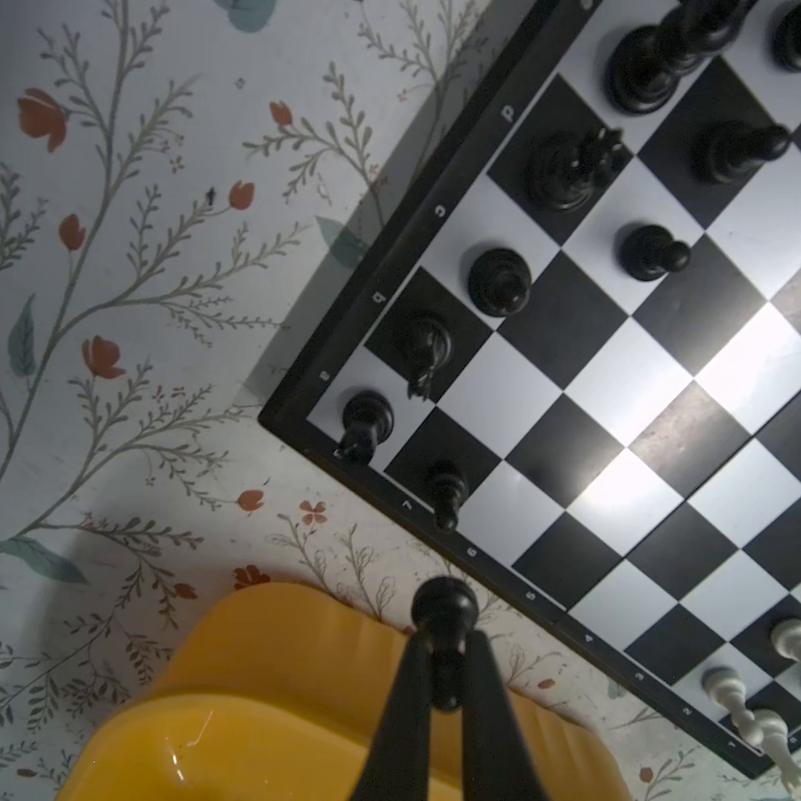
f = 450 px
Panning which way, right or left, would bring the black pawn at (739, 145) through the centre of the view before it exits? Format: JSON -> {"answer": "right"}
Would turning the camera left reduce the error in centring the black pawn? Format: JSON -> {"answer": "no"}
